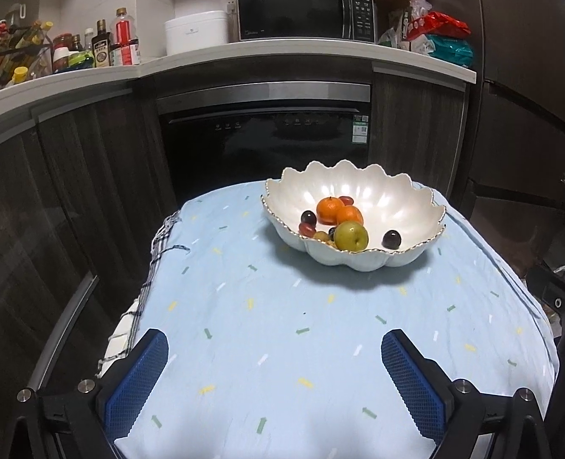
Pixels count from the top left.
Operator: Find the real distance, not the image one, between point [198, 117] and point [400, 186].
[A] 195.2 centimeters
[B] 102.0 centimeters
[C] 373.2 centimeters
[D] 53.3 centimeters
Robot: D
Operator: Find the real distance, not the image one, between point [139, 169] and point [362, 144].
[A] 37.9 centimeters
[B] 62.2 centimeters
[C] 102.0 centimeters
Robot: B
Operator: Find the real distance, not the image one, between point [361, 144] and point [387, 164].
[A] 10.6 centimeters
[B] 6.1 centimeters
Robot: A
